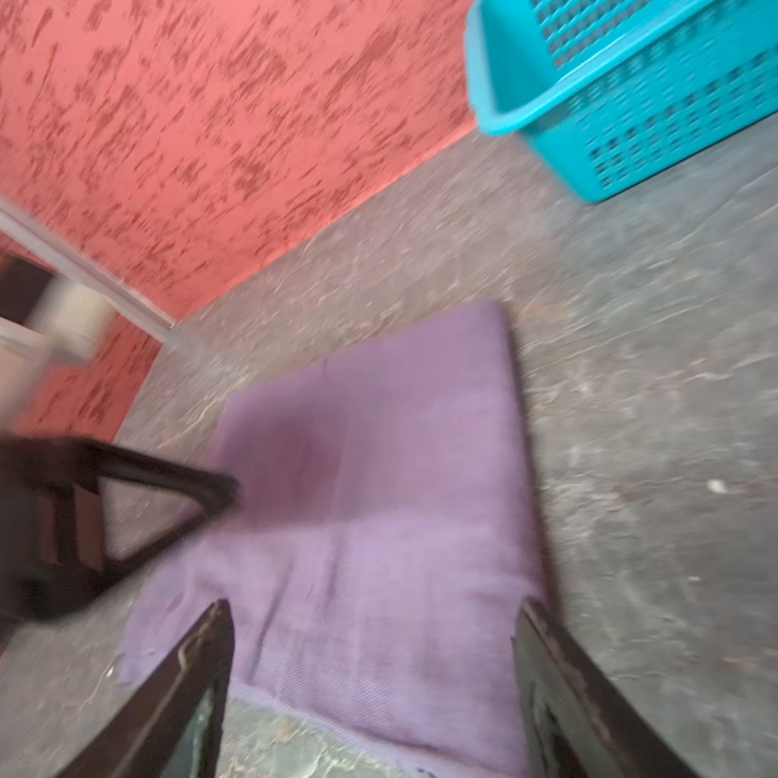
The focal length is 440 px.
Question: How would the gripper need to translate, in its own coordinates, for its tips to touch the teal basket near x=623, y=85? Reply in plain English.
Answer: 5.9 inches to the right, 4.6 inches up and 9.0 inches forward in the hand's frame.

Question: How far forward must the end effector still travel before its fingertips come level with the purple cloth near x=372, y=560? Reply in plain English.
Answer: Roughly 5.6 inches ahead of the tips.

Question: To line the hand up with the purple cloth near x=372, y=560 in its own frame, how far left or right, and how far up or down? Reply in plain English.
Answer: To center the purple cloth near x=372, y=560 on the tool axis, the gripper moves 0.2 inches to the right and 5.4 inches down.

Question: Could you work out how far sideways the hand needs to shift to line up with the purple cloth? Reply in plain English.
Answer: Something like 0.2 inches to the right.

